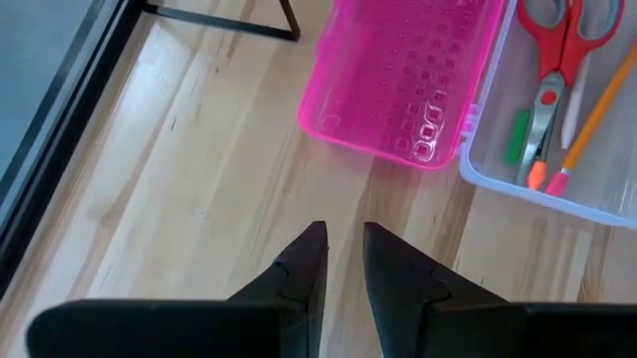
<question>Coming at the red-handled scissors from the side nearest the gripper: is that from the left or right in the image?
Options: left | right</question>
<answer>left</answer>
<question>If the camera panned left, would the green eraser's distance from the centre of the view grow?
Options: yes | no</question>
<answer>yes</answer>
